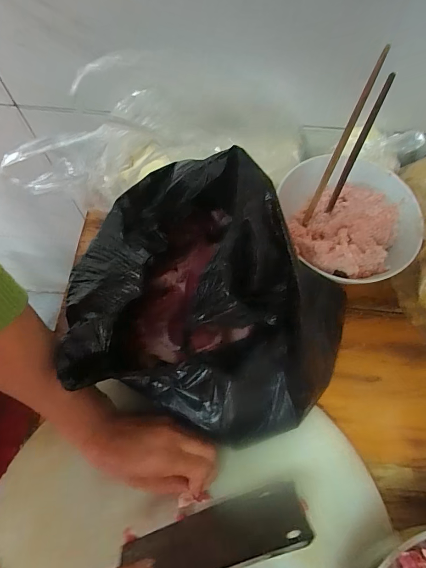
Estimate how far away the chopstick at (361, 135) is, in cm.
34.3
